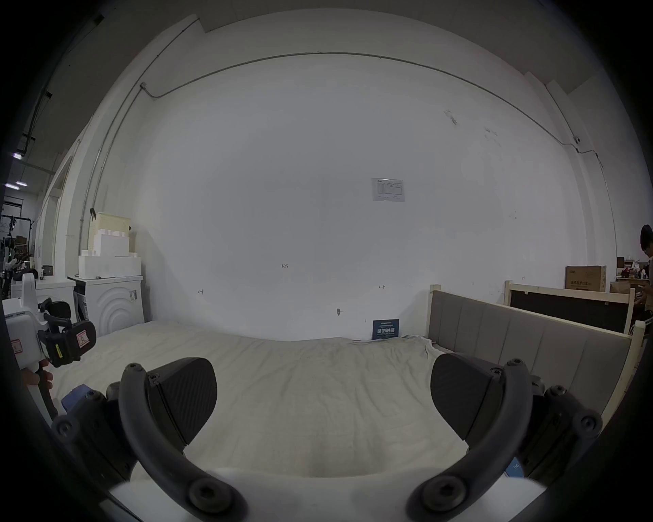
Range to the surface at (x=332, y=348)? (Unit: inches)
39.4 in

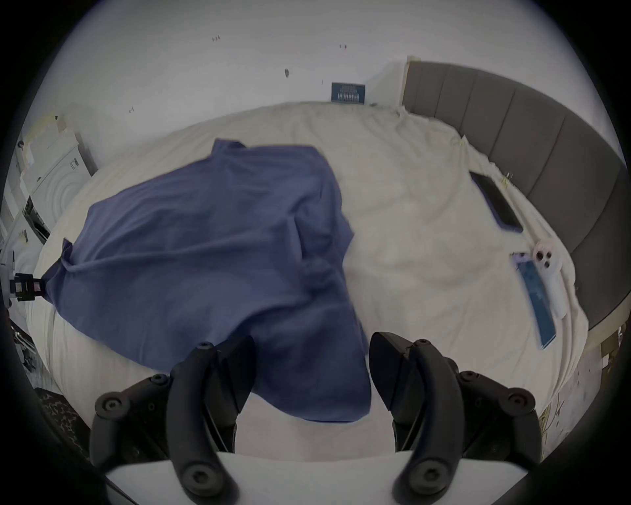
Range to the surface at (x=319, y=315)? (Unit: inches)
6.8 in

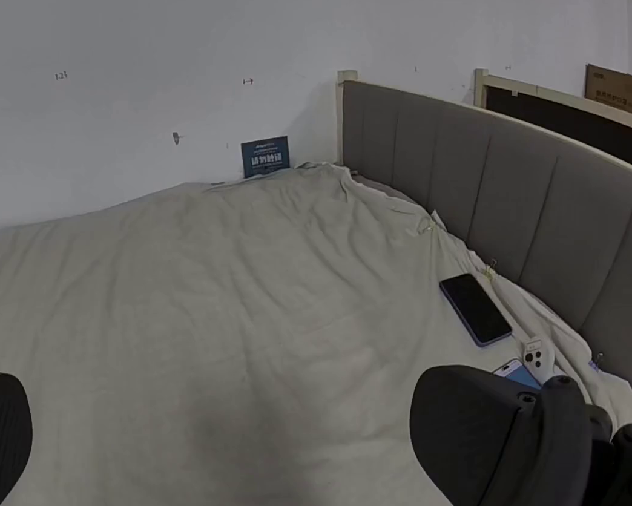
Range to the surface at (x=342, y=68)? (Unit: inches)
46.2 in

